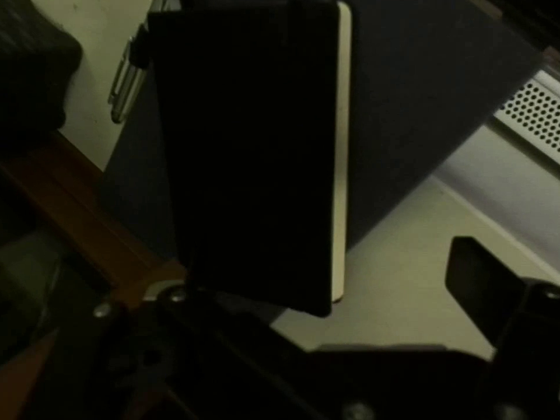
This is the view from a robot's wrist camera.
Estimate the distance from the camera to the spot at pixel (8, 279).
A) 28 centimetres
B) 4 centimetres
C) 7 centimetres
D) 14 centimetres
A)
how far is the spot at pixel (8, 279) from the spot at pixel (402, 279) in real life
A) 25 centimetres
B) 41 centimetres
A)
Quick one: depth of the spot at pixel (394, 240)?
A) 21 centimetres
B) 153 centimetres
C) 41 centimetres
D) 79 centimetres
A)
How far is the spot at pixel (151, 143) from where the picture was taken?
A) 13 centimetres
B) 24 centimetres
C) 7 centimetres
B)
From where this photo was taken, how far away is the spot at pixel (372, 216)?
A) 11 centimetres
B) 20 centimetres
C) 39 centimetres
B)
